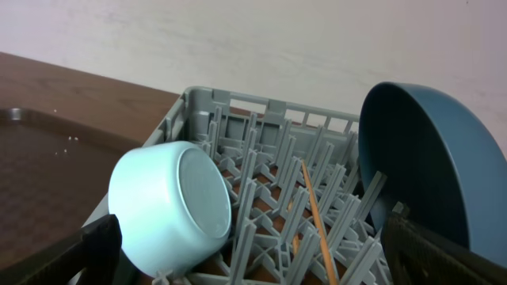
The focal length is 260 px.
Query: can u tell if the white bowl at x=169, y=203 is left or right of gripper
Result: left
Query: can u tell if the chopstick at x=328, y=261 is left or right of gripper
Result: right
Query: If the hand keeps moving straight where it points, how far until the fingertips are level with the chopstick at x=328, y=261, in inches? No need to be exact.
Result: 5 in
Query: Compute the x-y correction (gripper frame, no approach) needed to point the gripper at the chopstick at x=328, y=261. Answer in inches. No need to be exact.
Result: 3 in right, 6 in down
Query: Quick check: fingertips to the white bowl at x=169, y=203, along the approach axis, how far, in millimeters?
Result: 74 mm
